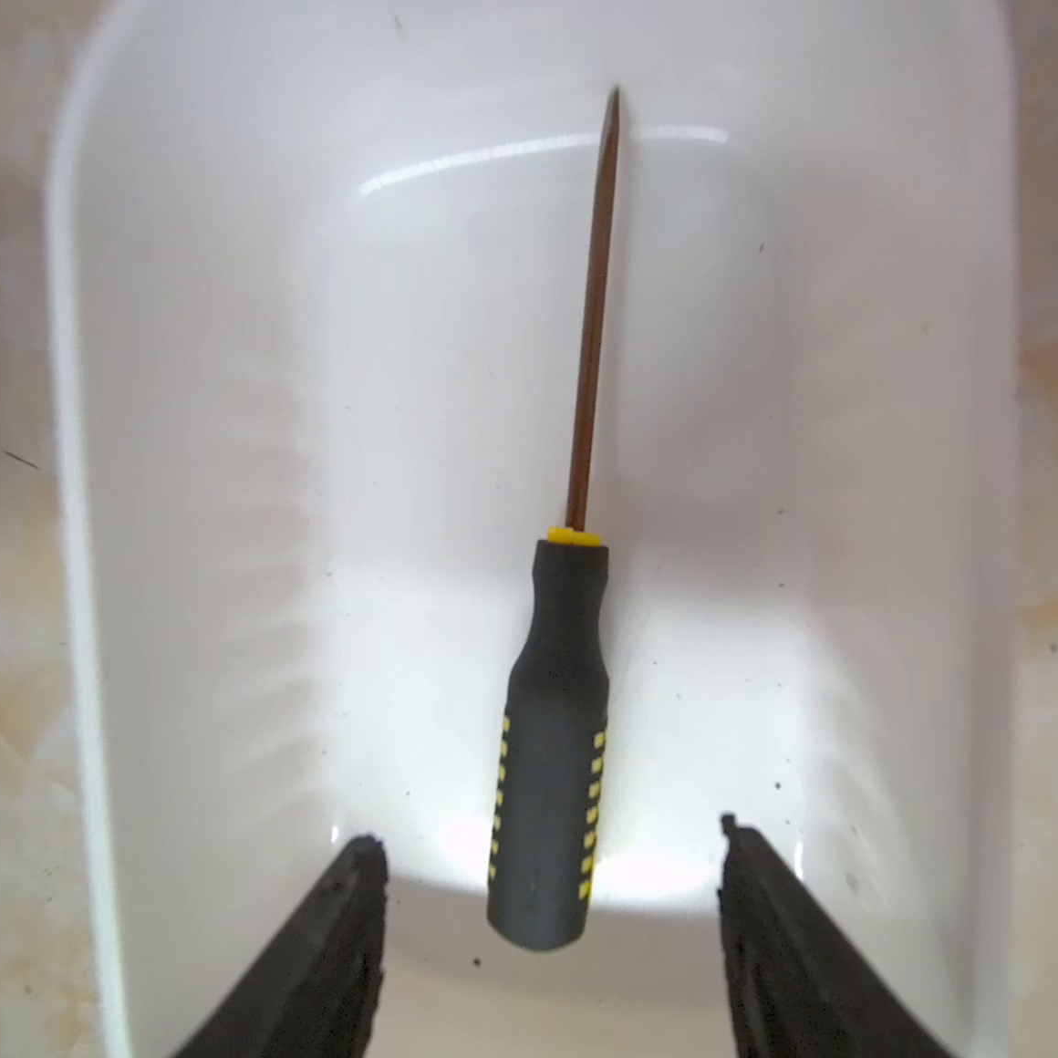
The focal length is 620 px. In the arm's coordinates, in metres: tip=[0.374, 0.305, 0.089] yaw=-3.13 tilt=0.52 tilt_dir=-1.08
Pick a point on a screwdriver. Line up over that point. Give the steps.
Screwdriver: at (551, 740)
Where the gripper would land: (587, 768)
Error right in the image ≈ -0.007 m
Error up in the image ≈ 0.006 m
Image right, in the arm's axes = (cos(yaw), sin(yaw)) = (cos(-3.13), sin(-3.13)) = (-1.000, -0.012)
Image up, in the arm's axes = (-sin(yaw), cos(yaw)) = (0.012, -1.000)
Move = error right · image right + error up · image up = -0.007 · (-1.000, -0.012) + 0.006 · (0.012, -1.000) = (0.007, -0.006) m
Target = tip + move = (0.374, 0.305) + (0.007, -0.006) = (0.381, 0.299) m
Distance to move = √(0.007² + (-0.006)²) = 0.009 m
Lined up before the move (within 0.02 m)? 0.009 < 0.02, so yes
